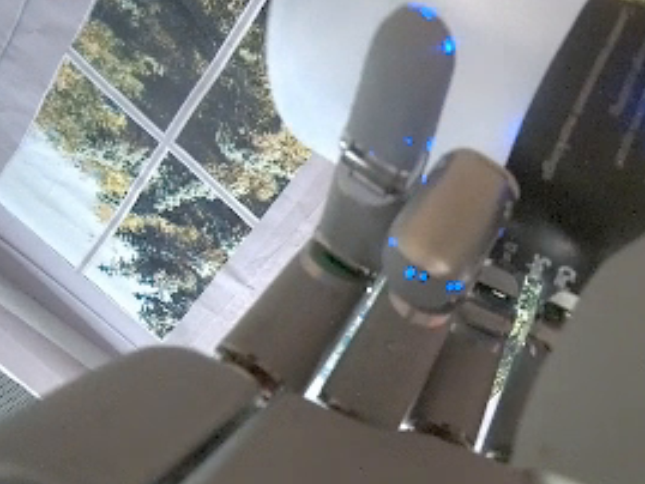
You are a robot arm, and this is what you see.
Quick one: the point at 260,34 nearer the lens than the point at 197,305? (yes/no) yes
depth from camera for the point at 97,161 68.3 cm
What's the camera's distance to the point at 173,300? 70.8 cm
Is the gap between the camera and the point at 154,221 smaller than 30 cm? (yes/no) no
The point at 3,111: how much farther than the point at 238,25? 12.0 cm
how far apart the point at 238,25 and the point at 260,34 2.1 cm
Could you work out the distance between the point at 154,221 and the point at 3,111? 17.6 cm
